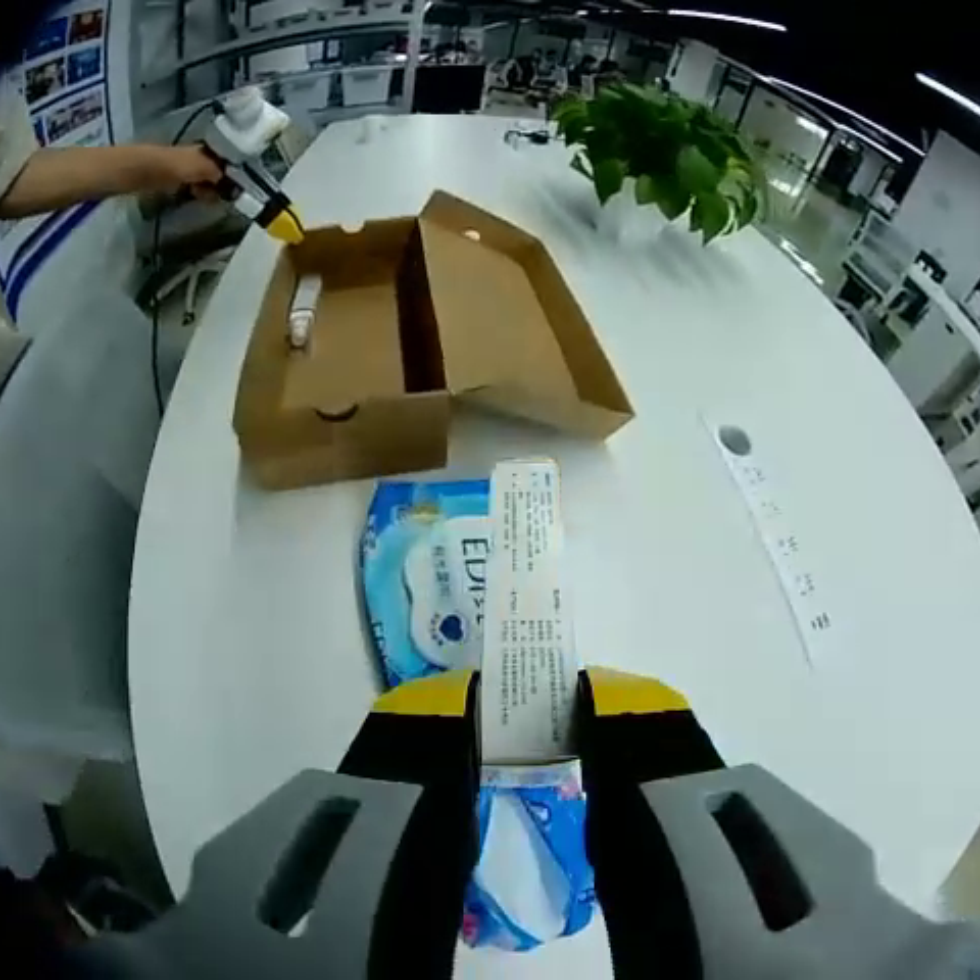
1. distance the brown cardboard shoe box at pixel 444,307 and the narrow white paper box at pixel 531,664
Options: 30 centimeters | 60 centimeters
30 centimeters
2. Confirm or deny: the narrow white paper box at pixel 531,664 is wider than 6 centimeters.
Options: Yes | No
No
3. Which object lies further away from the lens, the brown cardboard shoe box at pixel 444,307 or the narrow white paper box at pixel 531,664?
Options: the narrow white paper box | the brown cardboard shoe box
the brown cardboard shoe box
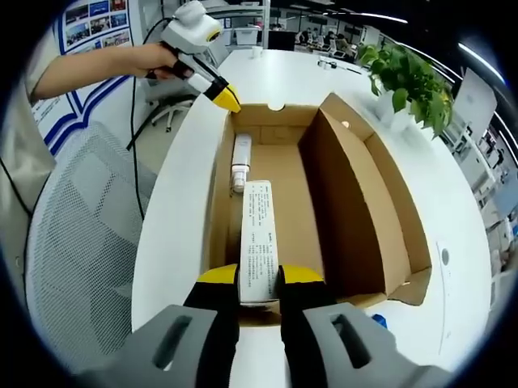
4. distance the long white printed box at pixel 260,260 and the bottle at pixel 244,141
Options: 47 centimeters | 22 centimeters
22 centimeters
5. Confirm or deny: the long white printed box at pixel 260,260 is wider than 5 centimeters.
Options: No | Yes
No
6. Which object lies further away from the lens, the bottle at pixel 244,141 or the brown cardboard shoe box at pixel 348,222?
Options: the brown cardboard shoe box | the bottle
the bottle
